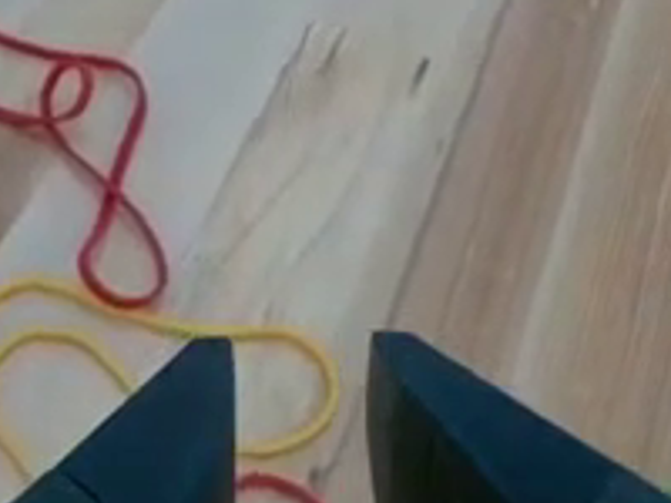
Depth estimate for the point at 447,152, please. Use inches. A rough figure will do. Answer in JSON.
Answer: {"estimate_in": 12}
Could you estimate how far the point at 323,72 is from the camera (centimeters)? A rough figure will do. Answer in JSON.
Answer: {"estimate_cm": 32}
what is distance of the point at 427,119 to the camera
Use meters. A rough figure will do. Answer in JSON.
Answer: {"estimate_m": 0.32}
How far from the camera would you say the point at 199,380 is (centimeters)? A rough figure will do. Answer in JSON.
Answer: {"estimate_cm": 9}
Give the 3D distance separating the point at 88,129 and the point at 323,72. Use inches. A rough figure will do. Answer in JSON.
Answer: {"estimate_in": 3}
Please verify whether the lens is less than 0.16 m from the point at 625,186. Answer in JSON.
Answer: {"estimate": false}
